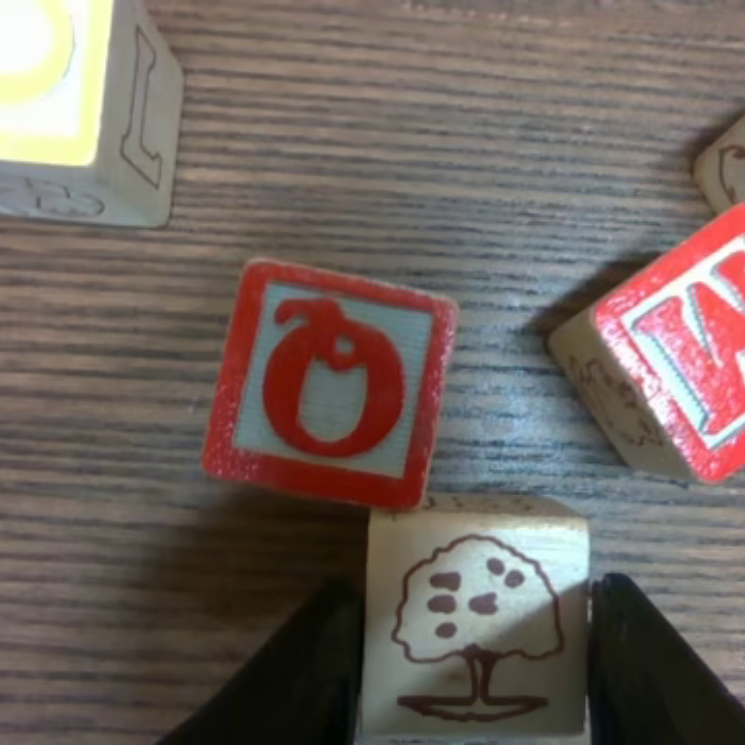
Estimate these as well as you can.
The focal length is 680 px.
Would a person facing the camera see the cube at column 23, row 92 to the left of the whitish block at column 474, row 650?
no

Were the cube at column 23, row 92 and the whitish block at column 474, row 650 swapped, would the camera then see the cube at column 23, row 92 to the right or left of the whitish block at column 474, row 650?
right

To crop the cube at column 23, row 92 out of the photo while keeping the whitish block at column 474, row 650, which edge should you trim from: top or bottom?
top

